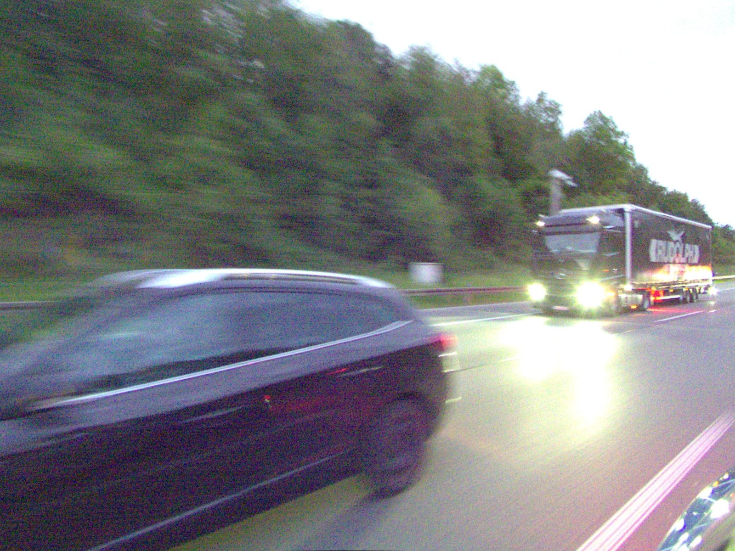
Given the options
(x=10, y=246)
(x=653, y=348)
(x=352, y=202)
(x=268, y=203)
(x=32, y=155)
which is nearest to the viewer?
(x=653, y=348)

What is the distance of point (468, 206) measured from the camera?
42384 mm

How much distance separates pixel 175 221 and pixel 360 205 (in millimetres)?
15483

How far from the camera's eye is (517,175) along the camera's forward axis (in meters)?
61.0

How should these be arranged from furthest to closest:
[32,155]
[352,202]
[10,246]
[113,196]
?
[352,202] > [113,196] > [32,155] > [10,246]

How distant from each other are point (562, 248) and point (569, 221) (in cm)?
97

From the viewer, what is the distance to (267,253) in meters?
24.4

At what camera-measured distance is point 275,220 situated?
2811 centimetres

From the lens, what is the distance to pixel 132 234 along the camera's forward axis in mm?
22467

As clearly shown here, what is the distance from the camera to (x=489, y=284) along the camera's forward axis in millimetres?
28689

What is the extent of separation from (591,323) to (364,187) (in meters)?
25.1

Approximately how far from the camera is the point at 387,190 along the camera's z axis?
3259 centimetres

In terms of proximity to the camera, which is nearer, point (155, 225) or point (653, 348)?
point (653, 348)

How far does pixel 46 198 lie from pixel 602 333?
20931mm

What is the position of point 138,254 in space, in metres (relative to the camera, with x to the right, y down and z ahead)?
(-9.93, -0.88, 19.26)

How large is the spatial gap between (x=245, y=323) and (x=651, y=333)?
11.3m

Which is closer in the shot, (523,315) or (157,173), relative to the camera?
(523,315)

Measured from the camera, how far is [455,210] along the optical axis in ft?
129

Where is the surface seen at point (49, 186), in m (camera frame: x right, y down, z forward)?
(-13.56, -3.64, 18.79)

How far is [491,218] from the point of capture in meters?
44.1

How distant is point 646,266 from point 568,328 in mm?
8320

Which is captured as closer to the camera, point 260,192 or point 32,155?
point 32,155

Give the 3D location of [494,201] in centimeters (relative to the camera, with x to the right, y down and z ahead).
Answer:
(1208, -674, 4395)
